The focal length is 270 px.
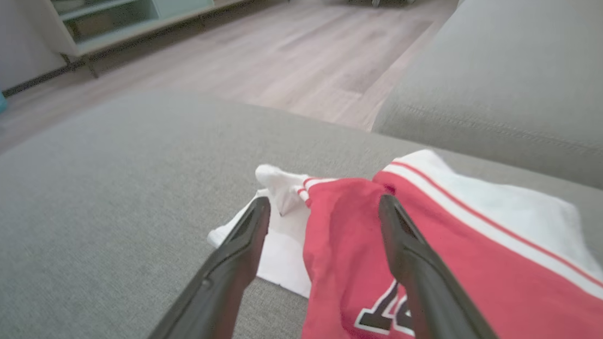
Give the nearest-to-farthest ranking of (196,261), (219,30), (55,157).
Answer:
(196,261) → (55,157) → (219,30)

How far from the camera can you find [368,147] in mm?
289

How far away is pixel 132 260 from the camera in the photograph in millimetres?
207

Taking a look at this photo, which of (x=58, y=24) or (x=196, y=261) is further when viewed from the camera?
(x=58, y=24)

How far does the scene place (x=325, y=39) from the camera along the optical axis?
1.728 metres

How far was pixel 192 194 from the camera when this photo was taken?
0.255 m

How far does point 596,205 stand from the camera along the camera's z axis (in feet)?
0.664

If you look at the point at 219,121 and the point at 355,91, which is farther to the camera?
the point at 355,91

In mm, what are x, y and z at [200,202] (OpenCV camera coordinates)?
(-89, 30, 245)

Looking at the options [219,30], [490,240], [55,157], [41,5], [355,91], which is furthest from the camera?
[219,30]

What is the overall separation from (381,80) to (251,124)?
3.412 feet

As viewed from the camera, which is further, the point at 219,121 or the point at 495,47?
the point at 495,47

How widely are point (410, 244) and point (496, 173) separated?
0.229 meters

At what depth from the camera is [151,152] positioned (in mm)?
319

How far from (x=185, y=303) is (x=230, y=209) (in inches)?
6.67

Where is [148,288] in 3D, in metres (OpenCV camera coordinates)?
(-0.107, 0.083, 0.189)

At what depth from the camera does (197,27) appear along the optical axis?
89.48 inches

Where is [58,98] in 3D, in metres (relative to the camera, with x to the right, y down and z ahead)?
(-1.296, -0.376, 1.497)

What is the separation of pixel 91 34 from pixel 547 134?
2293 mm

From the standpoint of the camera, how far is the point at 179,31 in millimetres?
2221

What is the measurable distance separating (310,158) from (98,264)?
0.198m

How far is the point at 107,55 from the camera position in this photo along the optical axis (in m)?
1.975

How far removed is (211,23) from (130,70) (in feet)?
3.041
